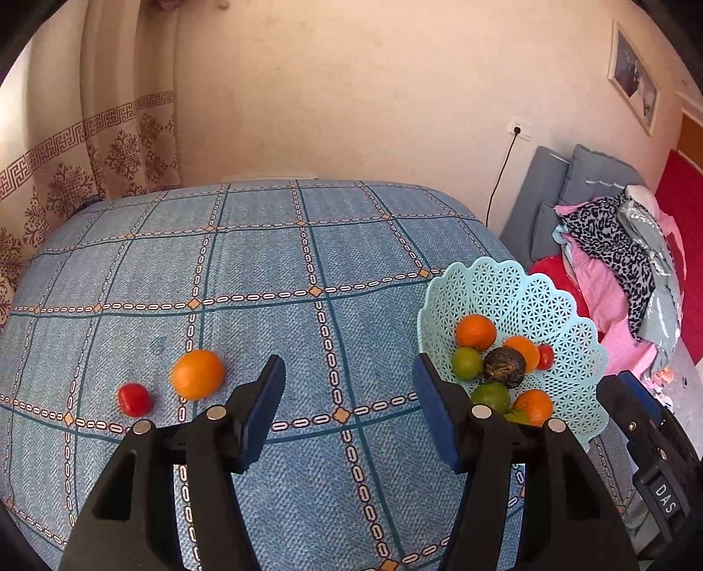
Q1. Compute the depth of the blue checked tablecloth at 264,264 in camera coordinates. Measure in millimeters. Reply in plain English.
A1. The estimated depth of the blue checked tablecloth at 264,264 from the camera is 289mm.

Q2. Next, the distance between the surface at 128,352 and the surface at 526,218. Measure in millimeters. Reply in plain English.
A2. In the real scene, the surface at 128,352 and the surface at 526,218 are separated by 1653mm, point to point.

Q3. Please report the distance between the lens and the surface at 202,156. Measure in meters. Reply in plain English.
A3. From the viewpoint of this photo, the surface at 202,156 is 0.87m away.

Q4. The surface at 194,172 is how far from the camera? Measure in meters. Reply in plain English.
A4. The camera is separated from the surface at 194,172 by 0.91m.

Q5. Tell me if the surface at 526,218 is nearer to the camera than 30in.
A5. no

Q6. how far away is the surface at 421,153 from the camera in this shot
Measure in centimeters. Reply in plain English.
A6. Looking through the camera, the surface at 421,153 is about 105cm away.

